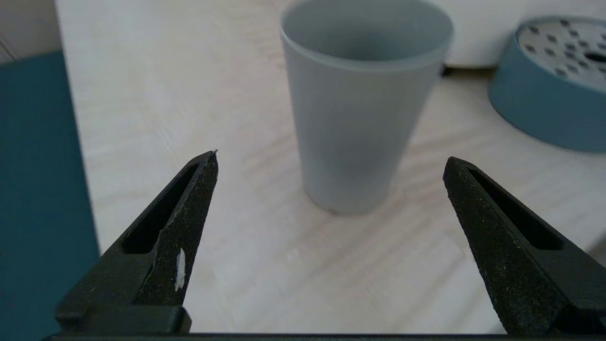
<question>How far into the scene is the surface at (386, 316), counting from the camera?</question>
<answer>around 15.5 cm</answer>
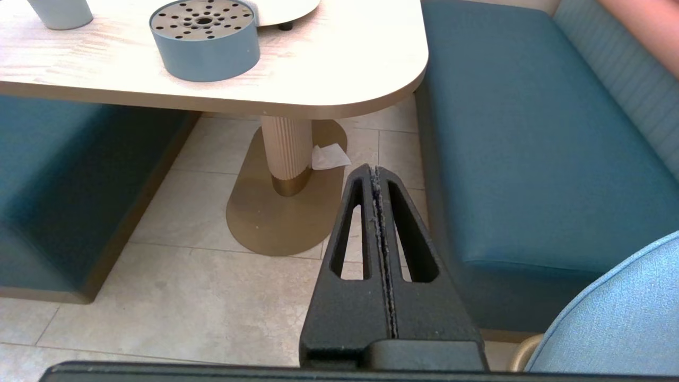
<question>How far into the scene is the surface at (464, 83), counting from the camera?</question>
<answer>around 93.9 cm</answer>
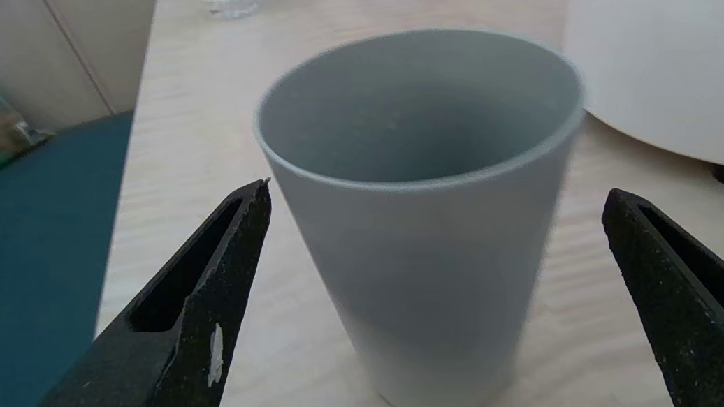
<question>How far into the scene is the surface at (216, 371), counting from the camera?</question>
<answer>around 8.6 cm</answer>
